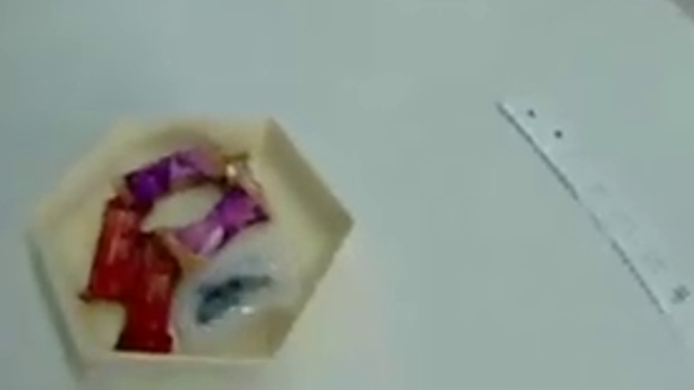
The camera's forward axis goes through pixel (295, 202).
> where is the purple packet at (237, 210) relative to the camera? answer as x, y, z in mm, using x right, y down, z forward.
[-32, 7, 370]
